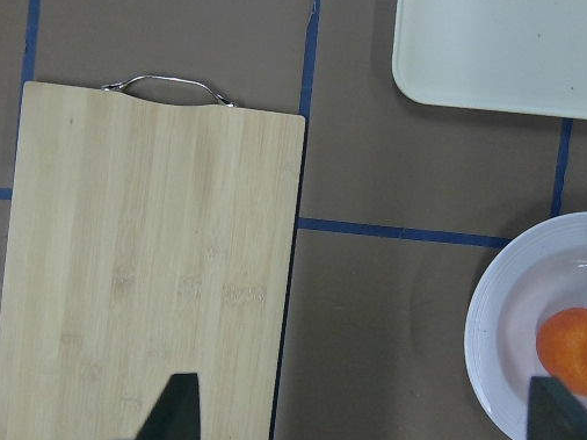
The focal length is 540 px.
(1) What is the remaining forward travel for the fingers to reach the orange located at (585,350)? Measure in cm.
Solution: Around 26.8 centimetres.
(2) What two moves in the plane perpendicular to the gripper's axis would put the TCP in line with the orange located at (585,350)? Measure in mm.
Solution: Right 207 millimetres; down 93 millimetres.
